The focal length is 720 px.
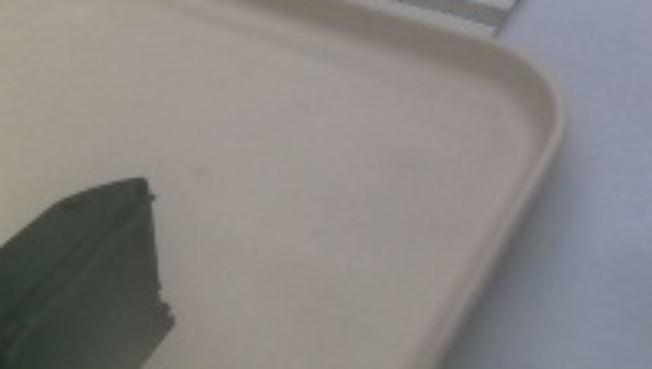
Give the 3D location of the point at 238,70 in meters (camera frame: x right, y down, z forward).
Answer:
(-0.025, -0.034, 0.217)

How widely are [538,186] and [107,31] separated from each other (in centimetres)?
14.9

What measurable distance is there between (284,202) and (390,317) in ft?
0.138

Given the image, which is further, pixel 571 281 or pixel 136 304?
pixel 571 281

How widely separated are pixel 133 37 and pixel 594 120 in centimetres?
14.4

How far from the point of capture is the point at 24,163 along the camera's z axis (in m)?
0.196

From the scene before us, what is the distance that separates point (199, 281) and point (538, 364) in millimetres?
76

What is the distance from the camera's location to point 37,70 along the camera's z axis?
0.225 meters

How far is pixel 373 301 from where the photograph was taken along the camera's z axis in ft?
0.514

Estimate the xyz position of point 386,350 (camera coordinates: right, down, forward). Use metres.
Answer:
(0.013, 0.034, 0.148)

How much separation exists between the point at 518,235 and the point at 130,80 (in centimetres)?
12.2

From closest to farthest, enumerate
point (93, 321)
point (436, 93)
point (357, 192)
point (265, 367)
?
point (93, 321)
point (265, 367)
point (357, 192)
point (436, 93)

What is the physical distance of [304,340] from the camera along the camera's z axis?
0.152 meters

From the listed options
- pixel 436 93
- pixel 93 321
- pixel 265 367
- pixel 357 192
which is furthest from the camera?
pixel 436 93

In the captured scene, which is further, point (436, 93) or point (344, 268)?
point (436, 93)

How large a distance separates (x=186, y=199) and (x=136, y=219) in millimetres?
93

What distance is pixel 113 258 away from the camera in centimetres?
8.4

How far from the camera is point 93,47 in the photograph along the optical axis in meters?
0.231

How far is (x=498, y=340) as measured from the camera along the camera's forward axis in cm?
15.0

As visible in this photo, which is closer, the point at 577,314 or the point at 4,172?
the point at 577,314

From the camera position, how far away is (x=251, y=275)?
0.539 feet

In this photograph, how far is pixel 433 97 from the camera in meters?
0.201

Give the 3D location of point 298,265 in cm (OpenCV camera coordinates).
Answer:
(-0.6, 1.8, 16.5)
